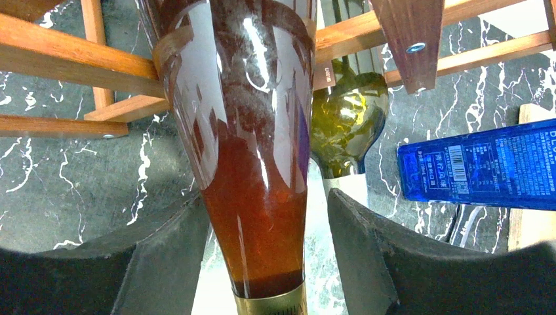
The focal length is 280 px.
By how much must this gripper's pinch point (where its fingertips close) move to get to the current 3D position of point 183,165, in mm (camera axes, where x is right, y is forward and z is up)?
(-73, 89, 13)

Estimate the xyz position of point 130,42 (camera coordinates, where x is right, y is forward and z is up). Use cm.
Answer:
(-11.9, 23.4, 9.8)

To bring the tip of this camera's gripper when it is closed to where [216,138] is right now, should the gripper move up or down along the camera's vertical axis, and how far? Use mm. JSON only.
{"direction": "up", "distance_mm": 25}

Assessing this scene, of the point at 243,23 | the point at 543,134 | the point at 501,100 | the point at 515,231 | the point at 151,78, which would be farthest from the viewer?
the point at 501,100

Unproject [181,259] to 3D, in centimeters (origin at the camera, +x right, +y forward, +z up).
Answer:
(-3.3, 10.3, -3.6)

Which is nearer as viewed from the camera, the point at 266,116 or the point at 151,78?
the point at 266,116

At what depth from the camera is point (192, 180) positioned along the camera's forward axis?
240 millimetres

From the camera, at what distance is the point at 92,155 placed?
0.219m

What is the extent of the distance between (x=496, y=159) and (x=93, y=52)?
255mm

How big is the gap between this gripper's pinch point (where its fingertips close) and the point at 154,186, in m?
0.124

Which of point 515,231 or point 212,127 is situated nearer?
point 212,127

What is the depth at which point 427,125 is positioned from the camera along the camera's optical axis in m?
0.322

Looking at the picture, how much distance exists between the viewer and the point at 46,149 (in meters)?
0.210

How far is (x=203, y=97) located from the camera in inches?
3.59

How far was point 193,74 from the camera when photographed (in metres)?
0.091

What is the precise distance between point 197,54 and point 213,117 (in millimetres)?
21

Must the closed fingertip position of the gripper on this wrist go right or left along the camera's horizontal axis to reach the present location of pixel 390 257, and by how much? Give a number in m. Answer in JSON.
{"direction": "right", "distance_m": 0.032}

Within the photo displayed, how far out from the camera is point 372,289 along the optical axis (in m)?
0.084

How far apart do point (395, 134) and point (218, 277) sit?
230 mm

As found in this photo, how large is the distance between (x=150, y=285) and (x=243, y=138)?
5.0cm

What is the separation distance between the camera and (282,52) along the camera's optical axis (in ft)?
0.305

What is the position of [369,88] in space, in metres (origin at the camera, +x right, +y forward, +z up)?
(0.060, 0.175, 0.044)

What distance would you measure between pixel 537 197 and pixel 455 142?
6.9 centimetres

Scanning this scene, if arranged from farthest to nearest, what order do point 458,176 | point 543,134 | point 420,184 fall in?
point 420,184 > point 458,176 > point 543,134

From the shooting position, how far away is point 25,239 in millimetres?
201

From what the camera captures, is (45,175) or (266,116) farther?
(45,175)

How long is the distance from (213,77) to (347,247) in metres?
0.080
